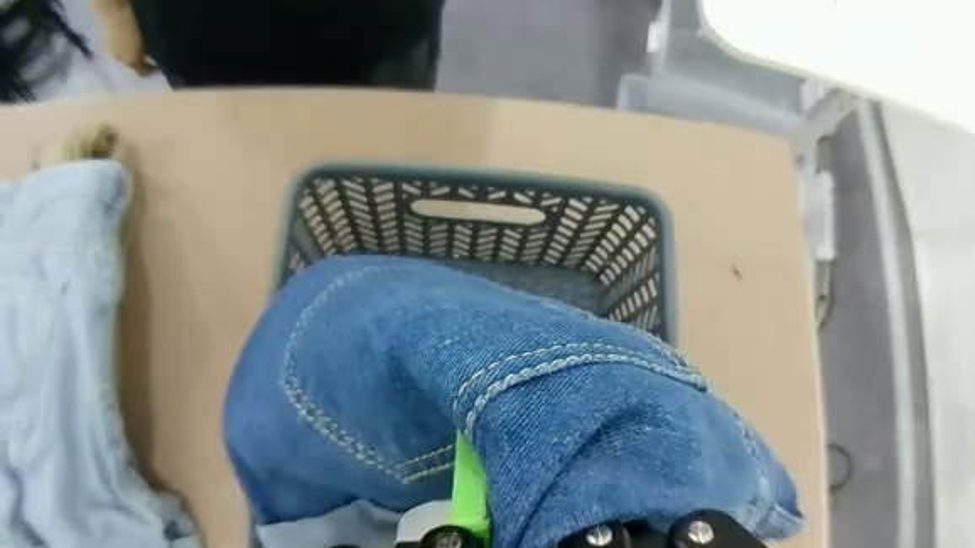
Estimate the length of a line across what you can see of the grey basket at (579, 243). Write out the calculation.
Actual size: about 22.0 cm
Edges: (285, 213), (672, 267)
Size in the image = sqrt((672 - 285)^2 + (267 - 213)^2) = 391 px
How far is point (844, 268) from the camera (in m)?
1.58
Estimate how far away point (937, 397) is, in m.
1.43
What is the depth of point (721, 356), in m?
0.47
